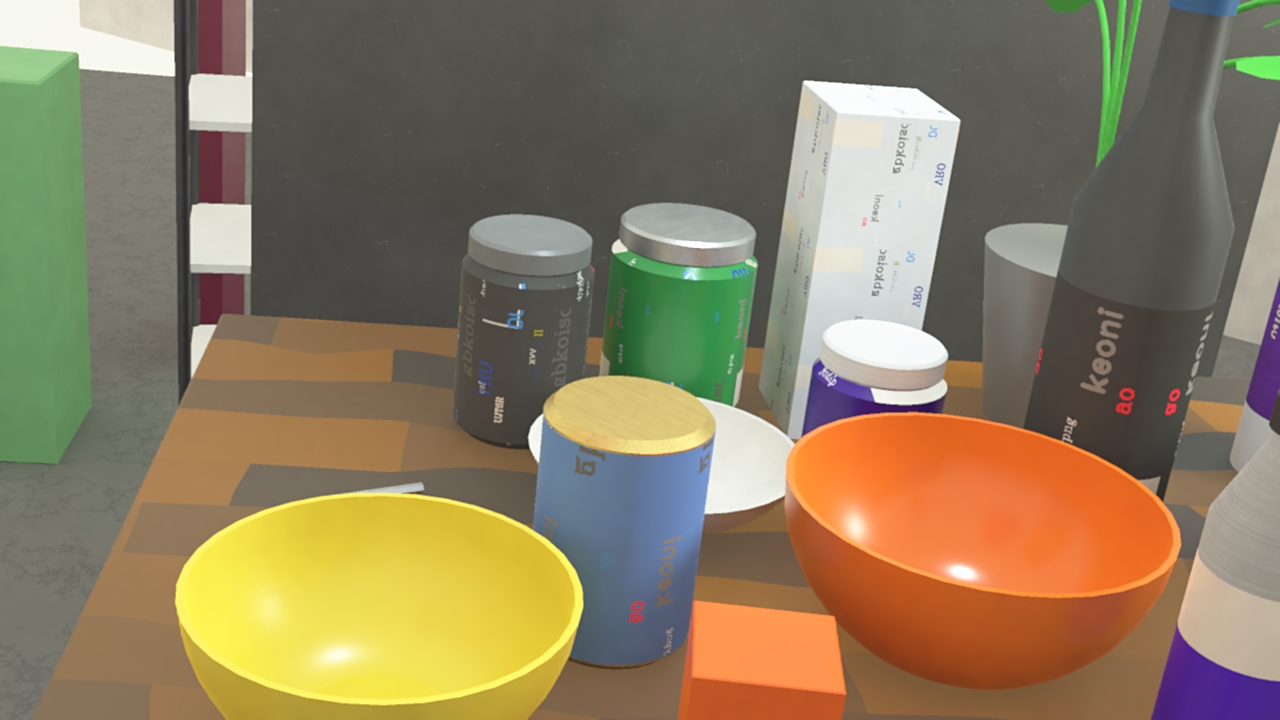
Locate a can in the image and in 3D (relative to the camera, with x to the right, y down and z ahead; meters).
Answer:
(626,511), at (-0.006, 0.062, 0.622)

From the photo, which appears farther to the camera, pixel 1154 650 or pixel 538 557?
pixel 1154 650

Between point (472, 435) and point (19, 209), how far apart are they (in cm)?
170.2

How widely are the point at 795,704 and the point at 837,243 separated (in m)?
0.359

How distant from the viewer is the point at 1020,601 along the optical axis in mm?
599

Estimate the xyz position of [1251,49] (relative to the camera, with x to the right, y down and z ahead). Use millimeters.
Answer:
(479, -243, 1187)

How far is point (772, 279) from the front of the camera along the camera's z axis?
1226 millimetres

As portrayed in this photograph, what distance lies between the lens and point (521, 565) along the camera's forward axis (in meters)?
0.631

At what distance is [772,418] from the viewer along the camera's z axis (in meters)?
0.923

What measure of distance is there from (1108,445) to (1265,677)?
0.190 m

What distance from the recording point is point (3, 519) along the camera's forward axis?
229.3 cm

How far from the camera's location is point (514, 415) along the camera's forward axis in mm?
832

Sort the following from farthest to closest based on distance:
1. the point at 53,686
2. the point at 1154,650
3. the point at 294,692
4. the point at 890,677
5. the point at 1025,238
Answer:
1. the point at 1025,238
2. the point at 1154,650
3. the point at 890,677
4. the point at 53,686
5. the point at 294,692

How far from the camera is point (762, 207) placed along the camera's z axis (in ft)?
3.943

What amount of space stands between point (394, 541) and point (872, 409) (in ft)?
0.858

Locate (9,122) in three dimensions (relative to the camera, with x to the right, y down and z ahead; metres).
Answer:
(-0.936, -0.352, 2.248)

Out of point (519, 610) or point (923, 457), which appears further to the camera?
point (923, 457)

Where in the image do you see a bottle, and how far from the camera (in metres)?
(1143, 265), 0.708 metres

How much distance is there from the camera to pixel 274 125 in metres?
1.143
